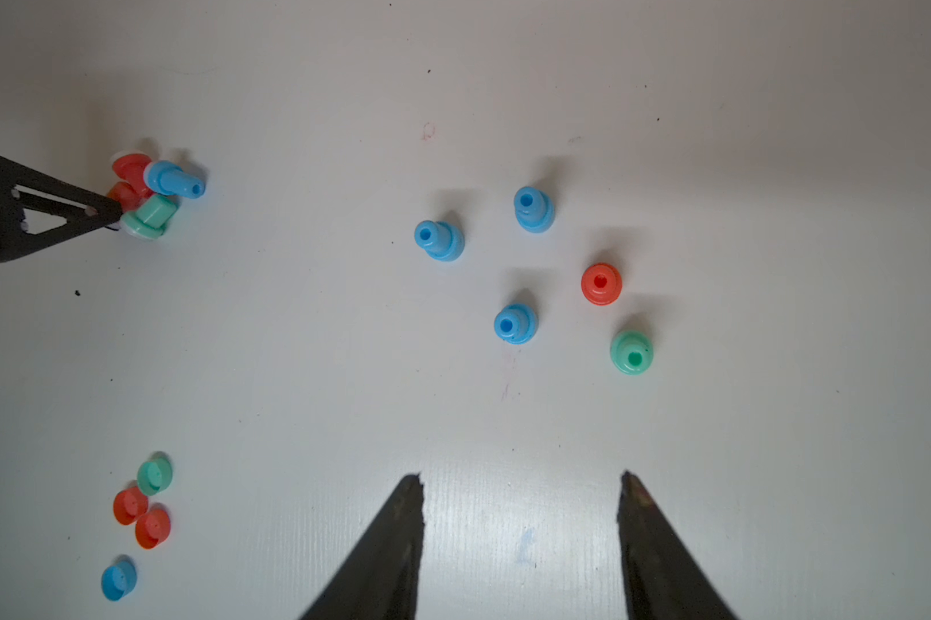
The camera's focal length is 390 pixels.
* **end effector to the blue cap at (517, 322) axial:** 145mm
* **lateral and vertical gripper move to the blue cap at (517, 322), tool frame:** left 4mm, down 41mm
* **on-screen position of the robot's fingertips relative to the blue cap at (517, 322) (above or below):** below
